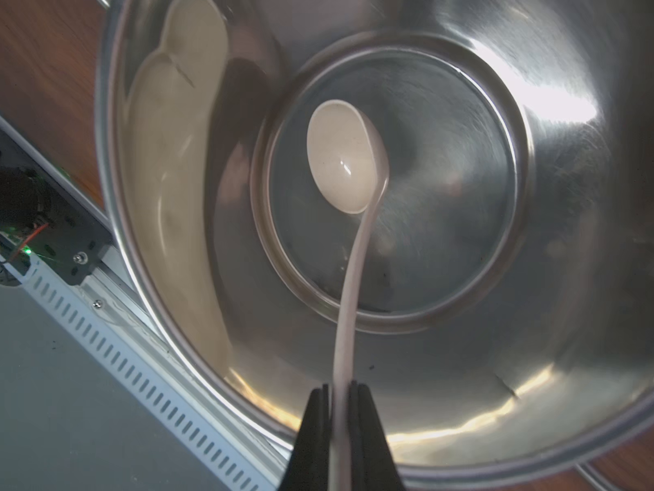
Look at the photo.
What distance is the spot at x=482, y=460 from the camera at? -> Roughly 4.6 inches
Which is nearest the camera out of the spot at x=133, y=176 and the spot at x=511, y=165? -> The spot at x=133, y=176
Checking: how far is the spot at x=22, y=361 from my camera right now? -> Roughly 13.6 inches
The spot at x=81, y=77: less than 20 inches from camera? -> Yes
